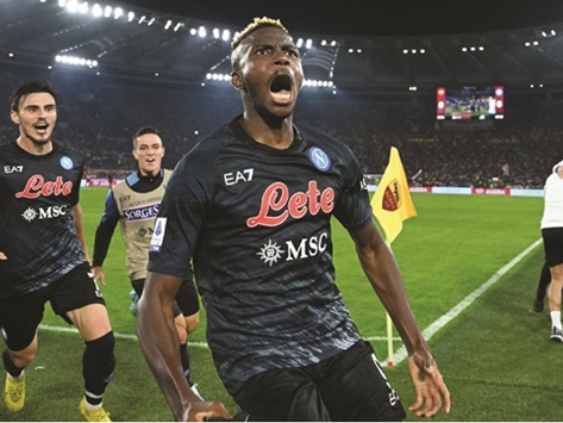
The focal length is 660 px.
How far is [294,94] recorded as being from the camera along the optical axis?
2599 millimetres

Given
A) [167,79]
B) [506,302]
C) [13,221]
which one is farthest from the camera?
[167,79]

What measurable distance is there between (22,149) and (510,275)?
30.9 ft

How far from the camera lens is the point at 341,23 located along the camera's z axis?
161 ft

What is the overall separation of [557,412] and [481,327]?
2.89m

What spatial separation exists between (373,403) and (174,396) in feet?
2.78

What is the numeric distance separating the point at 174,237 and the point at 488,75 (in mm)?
58290

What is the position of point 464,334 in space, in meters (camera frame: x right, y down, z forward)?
(2.11, 1.41, 7.60)

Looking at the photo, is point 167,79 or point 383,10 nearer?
point 383,10

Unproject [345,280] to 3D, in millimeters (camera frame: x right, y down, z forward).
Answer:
(1106, 1187, 11359)

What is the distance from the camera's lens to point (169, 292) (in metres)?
2.38

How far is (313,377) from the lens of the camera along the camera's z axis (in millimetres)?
2565

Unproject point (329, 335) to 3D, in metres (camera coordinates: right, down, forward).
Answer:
(0.19, 0.50, 2.67)

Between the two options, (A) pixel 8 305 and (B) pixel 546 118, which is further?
(B) pixel 546 118

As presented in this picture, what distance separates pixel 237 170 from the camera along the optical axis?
2523 mm

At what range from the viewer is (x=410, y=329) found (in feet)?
9.43

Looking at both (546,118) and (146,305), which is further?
(546,118)

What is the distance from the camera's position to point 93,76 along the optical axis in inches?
2180

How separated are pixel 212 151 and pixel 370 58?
183 ft

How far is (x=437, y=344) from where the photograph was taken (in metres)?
7.12

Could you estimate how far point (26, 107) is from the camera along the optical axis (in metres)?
4.84

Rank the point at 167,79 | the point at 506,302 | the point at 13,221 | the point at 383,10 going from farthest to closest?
1. the point at 167,79
2. the point at 383,10
3. the point at 506,302
4. the point at 13,221

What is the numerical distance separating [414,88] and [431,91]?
2004 mm
